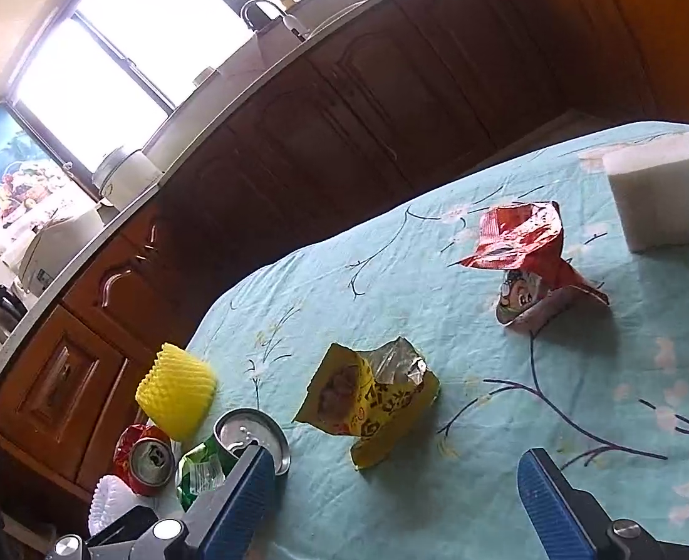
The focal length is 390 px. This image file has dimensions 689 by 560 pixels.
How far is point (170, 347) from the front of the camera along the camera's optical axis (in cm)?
35.9

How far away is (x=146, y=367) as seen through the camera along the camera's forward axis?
0.829 meters

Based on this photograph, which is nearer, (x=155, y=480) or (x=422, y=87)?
(x=155, y=480)

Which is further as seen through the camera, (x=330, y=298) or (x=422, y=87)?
(x=422, y=87)

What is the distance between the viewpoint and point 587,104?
1.013 meters

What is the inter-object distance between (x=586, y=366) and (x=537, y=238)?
0.057 meters

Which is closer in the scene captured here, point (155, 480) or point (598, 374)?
point (598, 374)

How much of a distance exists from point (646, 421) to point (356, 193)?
1.254 metres

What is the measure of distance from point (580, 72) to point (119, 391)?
1517 mm

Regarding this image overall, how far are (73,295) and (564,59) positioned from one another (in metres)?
1.510

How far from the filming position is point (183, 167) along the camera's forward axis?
3.982 feet

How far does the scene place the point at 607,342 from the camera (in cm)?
13.1

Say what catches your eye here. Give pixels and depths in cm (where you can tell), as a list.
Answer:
- sink tap (292, 24): 130.7 cm
- window (135, 37)
- long counter (234, 99)

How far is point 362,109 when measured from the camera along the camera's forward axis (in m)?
1.161

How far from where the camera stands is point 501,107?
3.760 feet

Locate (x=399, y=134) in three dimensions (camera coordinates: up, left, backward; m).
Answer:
(0.482, -0.168, -1.205)

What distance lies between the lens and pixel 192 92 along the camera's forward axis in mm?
1520

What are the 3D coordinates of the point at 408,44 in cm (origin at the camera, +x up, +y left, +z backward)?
(75.4, -17.1, -105.0)
